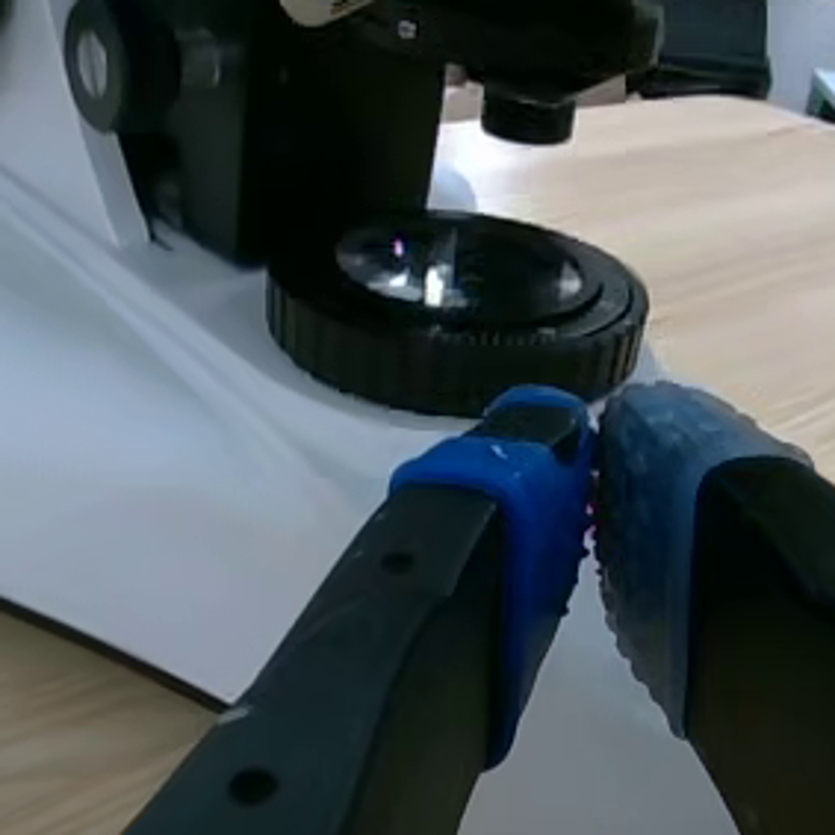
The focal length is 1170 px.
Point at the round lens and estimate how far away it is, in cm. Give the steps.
Pixel: (458, 302)
Edge pixels: (268, 295), (644, 333)
Span in the image = √((644 - 268)² + (333 - 295)²) = 378 px
Actual span ≈ 6.1 cm
Depth = focal length · actual span / span in the image = 1170 · 6.1 / 378 = 18.9 cm
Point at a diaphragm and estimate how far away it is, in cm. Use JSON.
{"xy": [541, 28], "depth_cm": 17.1}
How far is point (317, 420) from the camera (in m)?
0.178
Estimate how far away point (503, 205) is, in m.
0.503
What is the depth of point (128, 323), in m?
0.212
